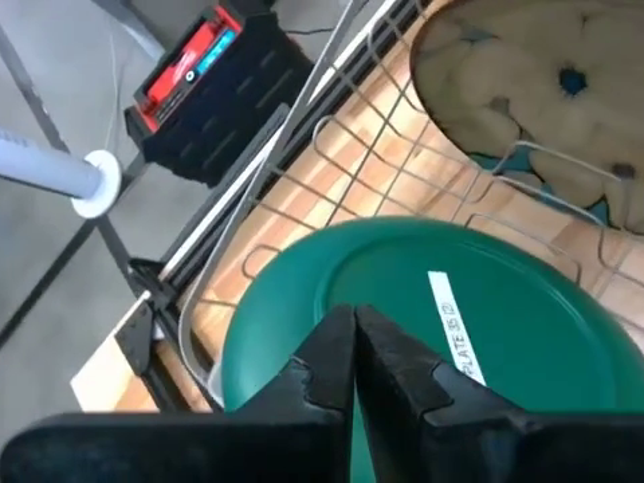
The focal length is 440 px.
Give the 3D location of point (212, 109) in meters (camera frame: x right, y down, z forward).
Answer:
(-0.312, -0.377, 1.234)

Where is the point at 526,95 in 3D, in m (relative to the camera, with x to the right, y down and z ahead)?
(0.124, -0.088, 0.265)

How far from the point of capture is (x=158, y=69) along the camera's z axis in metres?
1.203

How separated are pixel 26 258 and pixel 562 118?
2282 millimetres

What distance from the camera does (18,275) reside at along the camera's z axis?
77.71 inches

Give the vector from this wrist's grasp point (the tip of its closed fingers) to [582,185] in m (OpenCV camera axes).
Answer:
(0.175, -0.059, 0.197)

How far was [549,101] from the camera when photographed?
0.839 ft

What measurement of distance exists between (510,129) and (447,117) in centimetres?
4.4

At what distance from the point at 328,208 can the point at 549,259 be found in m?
0.196

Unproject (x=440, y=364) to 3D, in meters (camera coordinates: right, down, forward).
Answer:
(0.020, 0.020, 0.072)

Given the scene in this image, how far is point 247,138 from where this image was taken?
54.99 inches

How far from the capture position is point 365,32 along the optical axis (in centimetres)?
42.3

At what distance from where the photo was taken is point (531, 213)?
348mm

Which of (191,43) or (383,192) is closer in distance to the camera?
(383,192)

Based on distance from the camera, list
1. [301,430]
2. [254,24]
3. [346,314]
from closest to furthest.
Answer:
[301,430] → [346,314] → [254,24]

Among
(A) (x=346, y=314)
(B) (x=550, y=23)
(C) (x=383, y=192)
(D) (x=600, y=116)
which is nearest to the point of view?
(A) (x=346, y=314)

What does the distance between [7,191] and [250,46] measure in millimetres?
1698

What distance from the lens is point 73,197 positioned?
6.009ft

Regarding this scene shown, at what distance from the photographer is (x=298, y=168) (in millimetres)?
443

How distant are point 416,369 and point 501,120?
275mm

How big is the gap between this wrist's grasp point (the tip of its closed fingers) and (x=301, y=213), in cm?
33.1

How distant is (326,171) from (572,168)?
214mm

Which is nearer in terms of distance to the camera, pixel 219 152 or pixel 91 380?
pixel 91 380

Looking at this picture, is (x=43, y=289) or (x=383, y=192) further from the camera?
(x=43, y=289)

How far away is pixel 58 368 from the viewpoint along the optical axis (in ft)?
5.786

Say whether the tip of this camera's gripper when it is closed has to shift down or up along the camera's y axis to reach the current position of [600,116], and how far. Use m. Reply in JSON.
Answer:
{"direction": "up", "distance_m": 0.089}

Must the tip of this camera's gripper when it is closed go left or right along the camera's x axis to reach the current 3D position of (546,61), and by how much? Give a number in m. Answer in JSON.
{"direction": "right", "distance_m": 0.110}
